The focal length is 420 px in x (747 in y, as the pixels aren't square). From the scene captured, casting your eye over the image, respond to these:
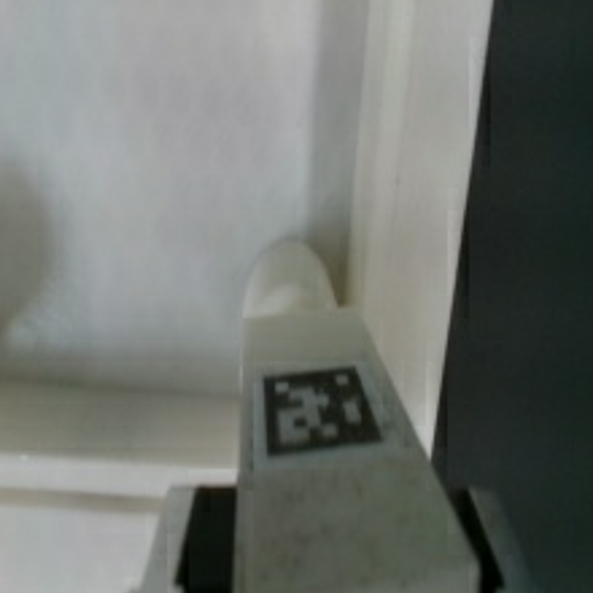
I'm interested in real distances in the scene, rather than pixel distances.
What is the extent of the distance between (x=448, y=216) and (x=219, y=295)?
0.244 feet

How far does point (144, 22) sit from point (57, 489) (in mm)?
81

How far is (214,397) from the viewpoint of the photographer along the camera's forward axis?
15.1 centimetres

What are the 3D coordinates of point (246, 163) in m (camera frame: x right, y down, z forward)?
(-0.016, -0.024, 0.137)

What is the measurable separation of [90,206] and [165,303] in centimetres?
2.8

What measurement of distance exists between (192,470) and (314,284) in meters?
0.048

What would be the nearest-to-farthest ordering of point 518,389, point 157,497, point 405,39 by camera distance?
point 405,39
point 157,497
point 518,389

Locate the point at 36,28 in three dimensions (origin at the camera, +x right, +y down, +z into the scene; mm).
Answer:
(-76, -44, 124)

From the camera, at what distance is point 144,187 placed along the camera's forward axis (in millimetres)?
136

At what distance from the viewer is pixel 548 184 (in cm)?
15.0

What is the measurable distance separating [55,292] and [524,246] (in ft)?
0.532

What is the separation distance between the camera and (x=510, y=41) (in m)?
0.139

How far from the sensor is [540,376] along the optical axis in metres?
0.166

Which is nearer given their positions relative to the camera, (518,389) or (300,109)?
(300,109)

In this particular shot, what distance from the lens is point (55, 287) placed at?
13.9cm

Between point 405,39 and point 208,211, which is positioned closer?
point 405,39

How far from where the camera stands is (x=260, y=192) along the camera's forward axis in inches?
5.47

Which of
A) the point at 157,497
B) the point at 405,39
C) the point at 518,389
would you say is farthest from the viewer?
the point at 518,389

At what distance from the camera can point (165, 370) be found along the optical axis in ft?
0.485

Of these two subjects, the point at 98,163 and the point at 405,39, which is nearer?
the point at 405,39

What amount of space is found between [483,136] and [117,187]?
0.398ft

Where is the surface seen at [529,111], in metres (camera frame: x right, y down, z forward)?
(0.079, -0.035, 0.145)

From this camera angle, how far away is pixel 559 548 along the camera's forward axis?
0.606ft
